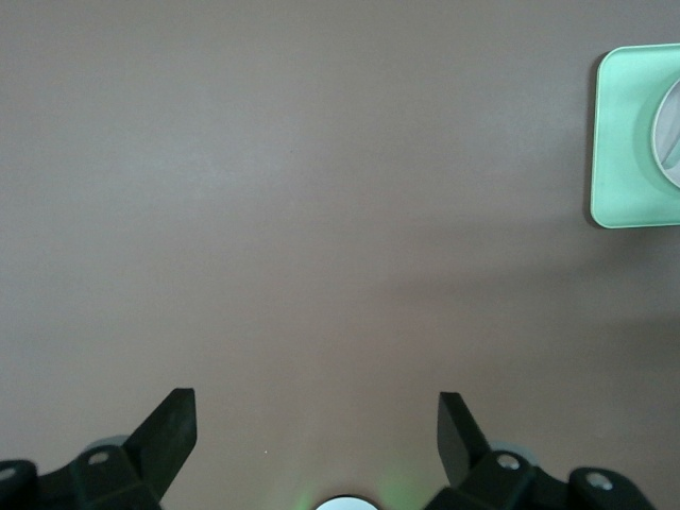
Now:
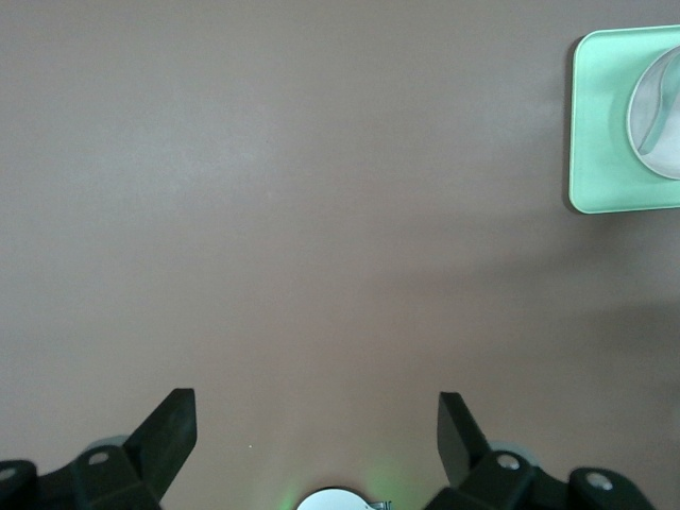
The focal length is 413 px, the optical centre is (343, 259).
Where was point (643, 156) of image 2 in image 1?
[667, 171]
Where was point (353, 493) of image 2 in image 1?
[366, 502]
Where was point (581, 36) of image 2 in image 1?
[606, 52]
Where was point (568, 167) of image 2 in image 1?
[590, 181]
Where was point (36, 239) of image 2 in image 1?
[64, 242]
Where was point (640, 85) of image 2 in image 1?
[665, 102]
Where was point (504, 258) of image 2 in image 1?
[523, 271]
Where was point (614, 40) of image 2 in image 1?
[639, 56]
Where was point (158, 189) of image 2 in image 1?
[184, 196]
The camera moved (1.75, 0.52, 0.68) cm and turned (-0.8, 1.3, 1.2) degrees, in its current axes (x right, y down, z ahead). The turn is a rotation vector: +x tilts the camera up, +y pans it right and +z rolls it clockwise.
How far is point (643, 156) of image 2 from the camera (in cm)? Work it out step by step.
In image 1: (667, 171)
Lens distortion: small
Without the rotation = (667, 171) rotated by (0.8, -1.3, -1.2) degrees = (651, 160)
Disparity in x = 651 − 643 = 8 px, too small to triangulate
Depth ≈ 62.6 cm
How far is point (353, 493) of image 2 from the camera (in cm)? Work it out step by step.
In image 1: (366, 502)
Lens distortion: small
Without the rotation = (366, 502) rotated by (0.8, -1.3, -1.2) degrees = (361, 494)
Disparity in x = 361 − 353 = 8 px, too small to triangulate
Depth ≈ 73.5 cm
